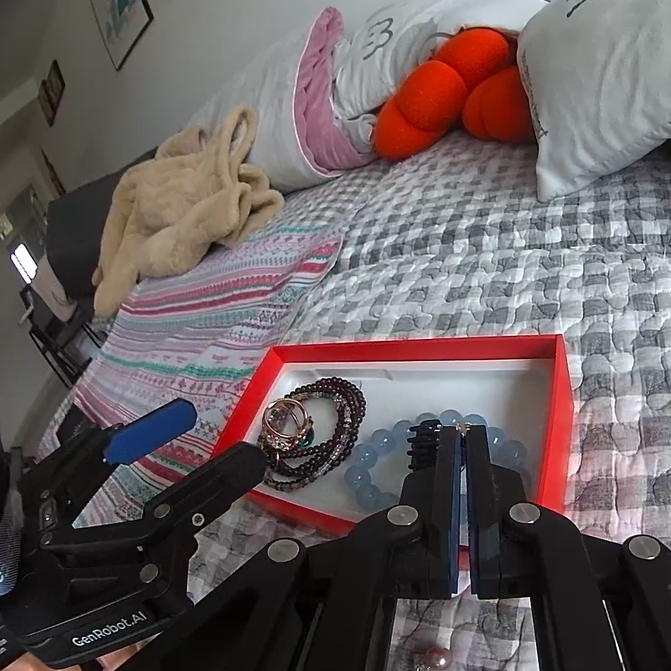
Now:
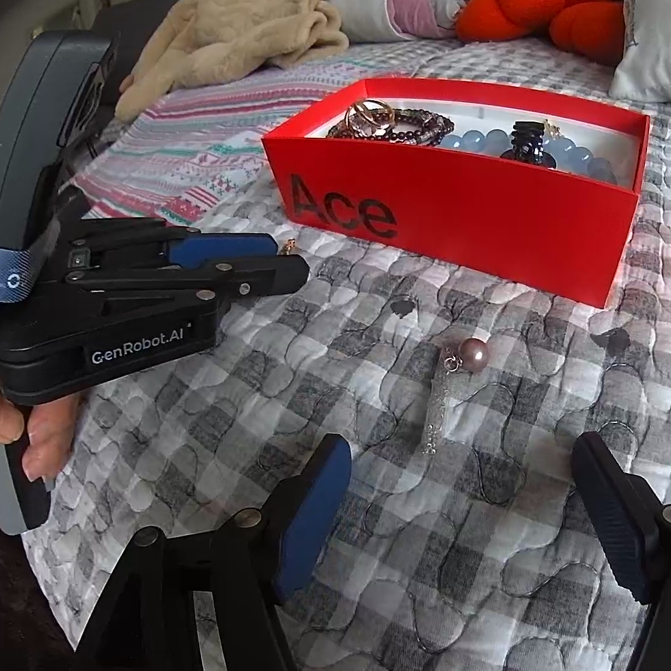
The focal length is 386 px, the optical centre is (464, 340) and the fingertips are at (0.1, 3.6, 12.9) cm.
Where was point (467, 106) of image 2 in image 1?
[374, 369]
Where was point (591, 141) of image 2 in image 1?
[502, 394]
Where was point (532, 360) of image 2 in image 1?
[490, 648]
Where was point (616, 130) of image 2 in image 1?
[528, 359]
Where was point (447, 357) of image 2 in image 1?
[419, 664]
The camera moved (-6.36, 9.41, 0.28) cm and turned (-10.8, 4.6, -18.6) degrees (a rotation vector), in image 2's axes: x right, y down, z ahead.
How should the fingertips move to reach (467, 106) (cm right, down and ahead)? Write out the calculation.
Match in image 1: (374, 369)
Lens distortion: too large to triangulate
Estimated depth: about 19.2 cm
Right of the camera: about 0.2 cm
Down from the camera: about -13.4 cm
Offset = (right, down, depth) - fingertips = (0.2, -13.4, 19.2) - (0.1, 3.6, 12.9) = (0.1, -17.0, 6.3) cm
Between the fingers? no
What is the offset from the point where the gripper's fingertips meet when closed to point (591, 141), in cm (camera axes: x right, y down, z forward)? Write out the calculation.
Match in image 1: (502, 394)
Lens distortion: too large to triangulate
Estimated depth: about 16.8 cm
Right of the camera: about 6.4 cm
Down from the camera: about -10.0 cm
Offset = (right, down, depth) - fingertips = (6.4, -10.0, 16.8) - (0.1, 3.6, 12.9) = (6.3, -13.6, 3.9) cm
Between the fingers? no
